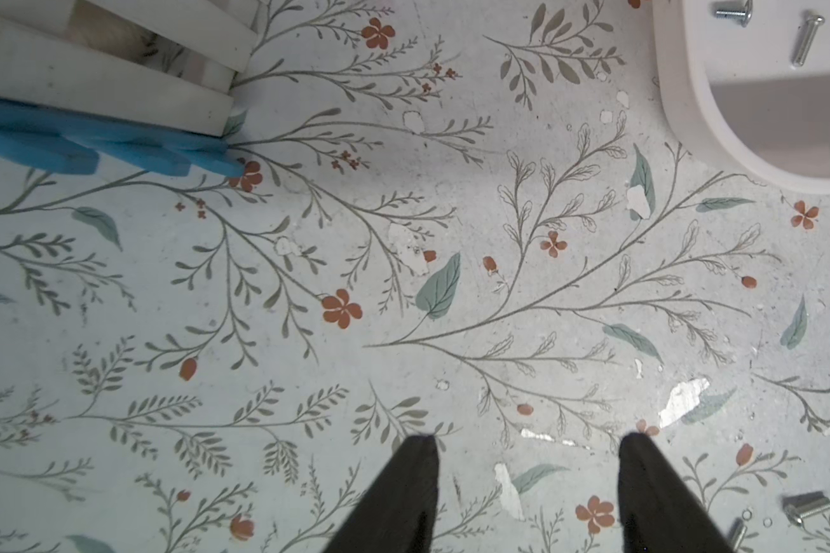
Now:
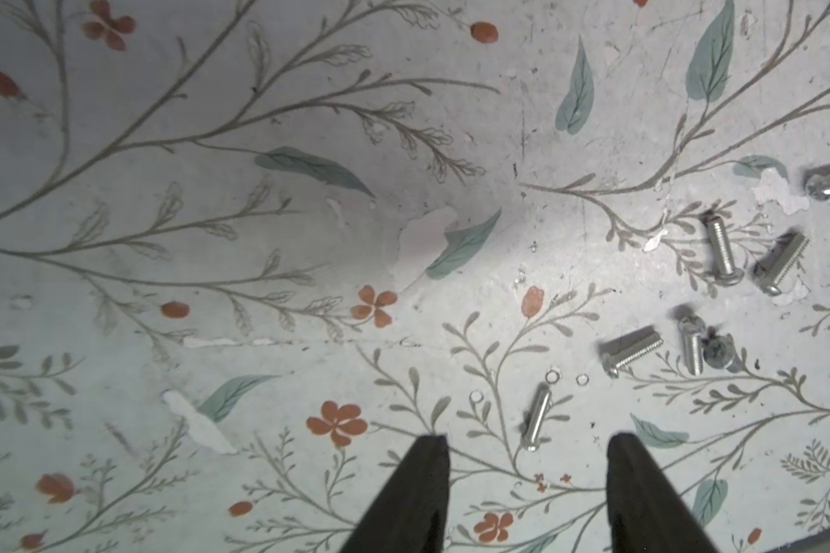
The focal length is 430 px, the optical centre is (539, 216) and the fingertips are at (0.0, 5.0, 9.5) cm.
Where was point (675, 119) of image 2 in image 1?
out of view
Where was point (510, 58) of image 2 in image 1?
[761, 298]
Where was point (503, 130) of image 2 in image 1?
[748, 338]
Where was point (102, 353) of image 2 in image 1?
[472, 428]
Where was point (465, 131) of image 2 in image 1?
[725, 335]
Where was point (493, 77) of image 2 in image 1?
[748, 307]
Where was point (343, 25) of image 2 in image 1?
[673, 264]
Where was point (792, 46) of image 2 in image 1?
out of view
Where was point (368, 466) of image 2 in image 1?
out of view
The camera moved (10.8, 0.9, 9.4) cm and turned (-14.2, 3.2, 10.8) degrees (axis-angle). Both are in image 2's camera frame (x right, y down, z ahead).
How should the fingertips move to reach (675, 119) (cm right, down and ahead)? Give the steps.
Match in image 1: out of view, so can't triangulate
Depth: about 14.1 cm
Right of the camera: about 4.5 cm
Down from the camera: about -3.0 cm
From the fingertips = (right, down, depth) - fingertips = (4.5, -3.0, 14.1) - (0.0, 5.0, 9.5) = (4.5, -8.0, 4.6) cm
Would closing now pinch that exact spot? no
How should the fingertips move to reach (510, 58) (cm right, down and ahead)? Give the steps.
Match in image 1: (761, 298)
Lens distortion: small
Corrected for the turn = (761, 298) rotated by (14.2, -3.2, -10.8) degrees = (732, 151)
Parallax in x = 732 - 510 = 222 px
Pixels from centre = 732 - 539 = 193 px
Depth = (focal length * move right - pixels from centre * move ahead) / parallax = (430 * 10.8 - 193 * 9.4) / 222 = (4644 - 1814.2) / 222 = 2829.8 / 222 = 12.7 cm
Right of the camera: about -0.9 cm
Down from the camera: about -4.4 cm
From the fingertips = (right, down, depth) - fingertips = (-0.9, -4.4, 12.7) - (0.0, 5.0, 9.5) = (-0.9, -9.4, 3.2) cm
Would closing now pinch that exact spot? no
